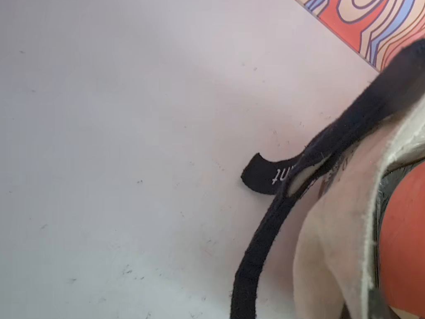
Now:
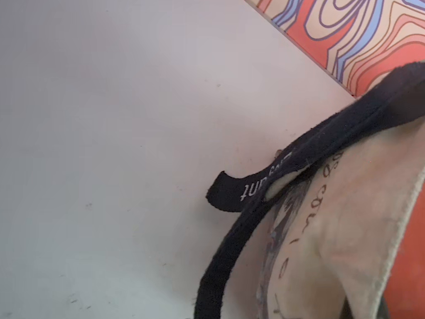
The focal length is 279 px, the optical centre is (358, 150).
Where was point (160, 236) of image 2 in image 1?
[204, 214]
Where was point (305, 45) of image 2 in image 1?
[338, 29]
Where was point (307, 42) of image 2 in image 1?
[340, 25]
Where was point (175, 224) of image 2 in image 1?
[218, 203]
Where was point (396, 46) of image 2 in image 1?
out of view
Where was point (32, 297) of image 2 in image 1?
[92, 266]
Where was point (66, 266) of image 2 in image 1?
[121, 239]
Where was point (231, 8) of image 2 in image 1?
out of view
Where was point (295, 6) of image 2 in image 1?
out of view
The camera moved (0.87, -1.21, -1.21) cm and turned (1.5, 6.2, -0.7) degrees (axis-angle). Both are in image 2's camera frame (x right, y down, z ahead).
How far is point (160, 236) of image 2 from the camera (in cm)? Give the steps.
Match in image 1: (204, 214)
Lens distortion: small, but non-square pixels can throw off triangulation
Depth by eye ~ 22.8 cm
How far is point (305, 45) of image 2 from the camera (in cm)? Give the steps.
Match in image 1: (338, 29)
Lens distortion: small, but non-square pixels can throw off triangulation
Depth by eye ~ 52.9 cm
